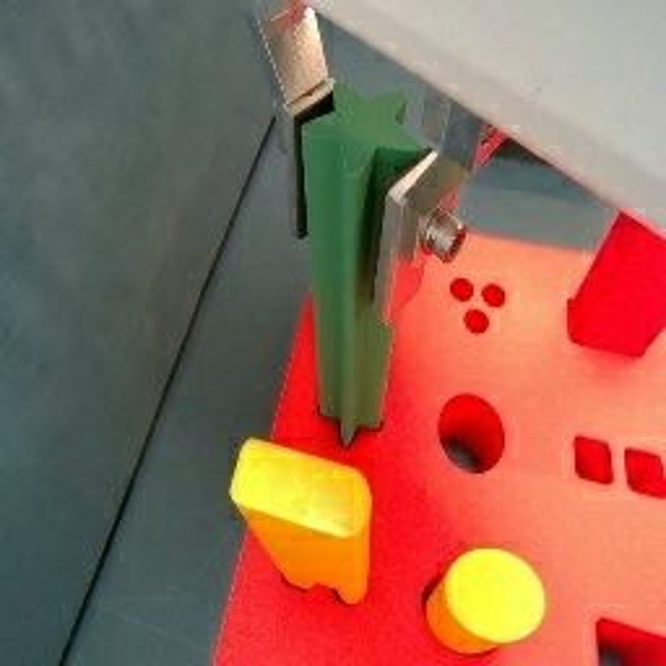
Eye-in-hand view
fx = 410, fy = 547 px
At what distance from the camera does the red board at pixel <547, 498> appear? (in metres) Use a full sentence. In this image, the depth of the red board at pixel <547, 498> is roughly 0.207 metres.
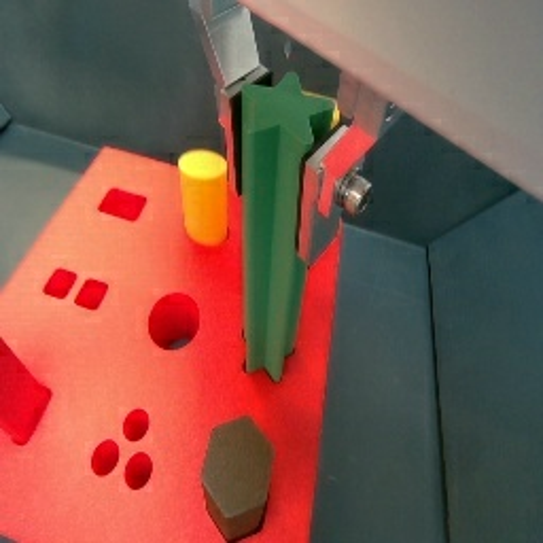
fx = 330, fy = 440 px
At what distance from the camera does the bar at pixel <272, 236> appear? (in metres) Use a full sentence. In this image, the depth of the bar at pixel <272, 236> is roughly 0.150 metres.
